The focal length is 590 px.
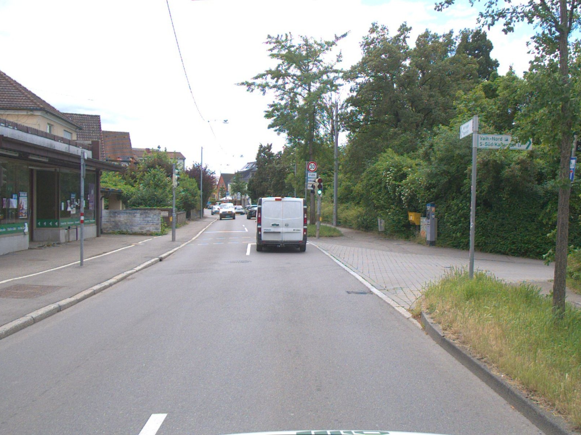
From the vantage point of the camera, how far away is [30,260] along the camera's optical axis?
17915 mm

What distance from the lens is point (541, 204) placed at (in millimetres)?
22886

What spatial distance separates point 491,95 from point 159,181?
78.3ft

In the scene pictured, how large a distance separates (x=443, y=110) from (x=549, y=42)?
2943cm

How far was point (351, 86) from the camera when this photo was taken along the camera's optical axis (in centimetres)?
3746

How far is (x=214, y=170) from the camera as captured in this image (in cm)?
7553

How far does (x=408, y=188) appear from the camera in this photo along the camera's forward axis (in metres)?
28.2

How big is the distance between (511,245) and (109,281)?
16919 mm

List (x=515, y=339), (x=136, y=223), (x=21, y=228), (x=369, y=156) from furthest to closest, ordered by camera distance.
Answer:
(x=369, y=156) > (x=136, y=223) > (x=21, y=228) > (x=515, y=339)

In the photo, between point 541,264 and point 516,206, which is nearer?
point 541,264

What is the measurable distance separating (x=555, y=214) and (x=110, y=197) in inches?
1022

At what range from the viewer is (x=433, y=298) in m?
8.99

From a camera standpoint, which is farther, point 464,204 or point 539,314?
point 464,204

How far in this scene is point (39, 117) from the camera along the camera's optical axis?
126ft

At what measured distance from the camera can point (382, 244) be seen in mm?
26929

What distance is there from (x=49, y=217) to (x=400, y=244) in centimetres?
1674

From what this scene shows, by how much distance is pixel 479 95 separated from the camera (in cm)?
2786

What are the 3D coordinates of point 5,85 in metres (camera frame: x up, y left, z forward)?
(8.43, 18.98, 39.83)

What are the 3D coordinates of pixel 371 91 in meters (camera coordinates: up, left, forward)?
(6.91, -4.68, 33.53)

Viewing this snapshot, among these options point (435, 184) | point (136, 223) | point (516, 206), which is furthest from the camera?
point (136, 223)

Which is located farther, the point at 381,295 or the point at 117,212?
the point at 117,212

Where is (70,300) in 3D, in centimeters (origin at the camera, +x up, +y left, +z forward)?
(-142, 395, 1070)

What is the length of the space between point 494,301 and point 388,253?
14251 millimetres
